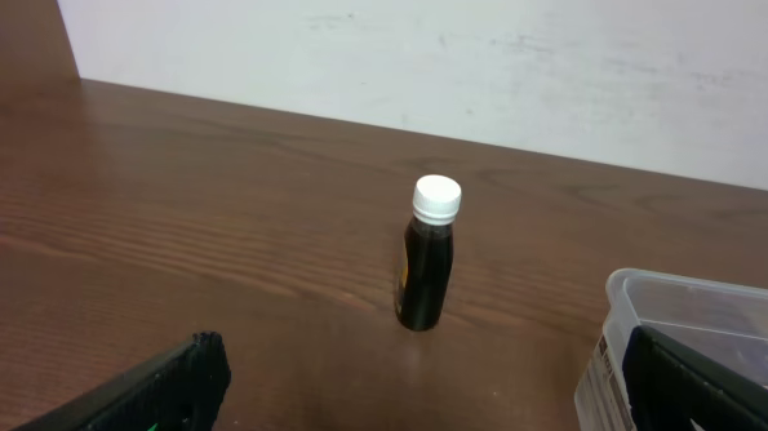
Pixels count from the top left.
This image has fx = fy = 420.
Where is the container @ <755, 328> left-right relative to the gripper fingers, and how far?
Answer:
20.4 centimeters right
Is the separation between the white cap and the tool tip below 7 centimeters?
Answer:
No
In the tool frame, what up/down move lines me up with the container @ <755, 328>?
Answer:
10.5 centimeters down
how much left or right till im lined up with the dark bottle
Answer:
0.7 centimeters right
